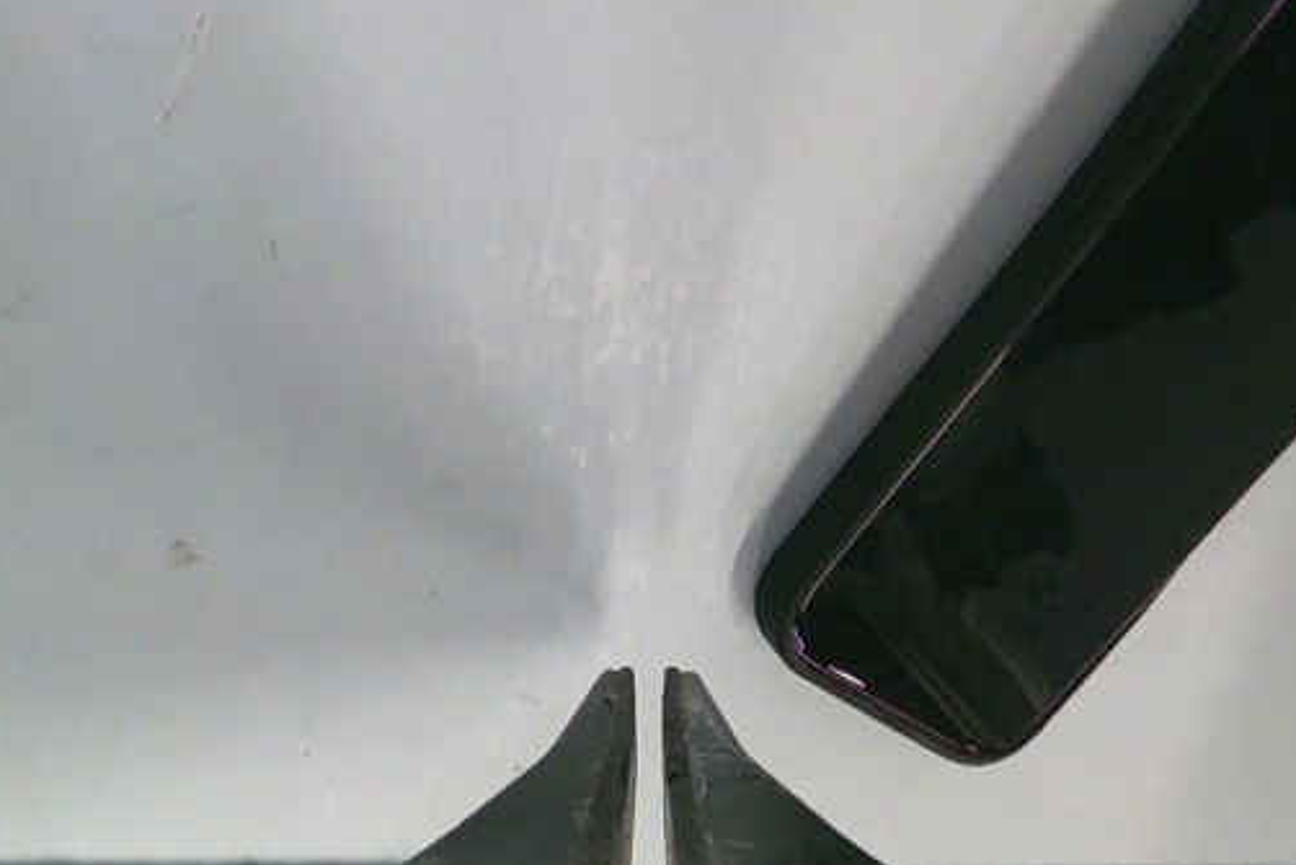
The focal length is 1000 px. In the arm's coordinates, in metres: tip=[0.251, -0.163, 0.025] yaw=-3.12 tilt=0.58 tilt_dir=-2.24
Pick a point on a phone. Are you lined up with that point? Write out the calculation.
Phone: pixel (1274, 197)
Where the gripper would land: (603, 637)
Offset right in the image ≈ 0.114 m
Offset up in the image ≈ 0.065 m
Image right, in the arm's axes = (cos(yaw), sin(yaw)) = (cos(-3.12), sin(-3.12)) = (-1.000, -0.022)
Image up, in the arm's axes = (-sin(yaw), cos(yaw)) = (0.022, -1.000)
Move = offset right · image right + offset up · image up = 0.114 · (-1.000, -0.022) + 0.065 · (0.022, -1.000) = (-0.113, -0.068) m
Goal = tip + move = (0.251, -0.163) + (-0.113, -0.068) = (0.138, -0.231) m
Length of the move = √((-0.113)² + (-0.068)²) = 0.132 m
Lined up (within 0.02 m)? 0.132 ≥ 0.02, so no
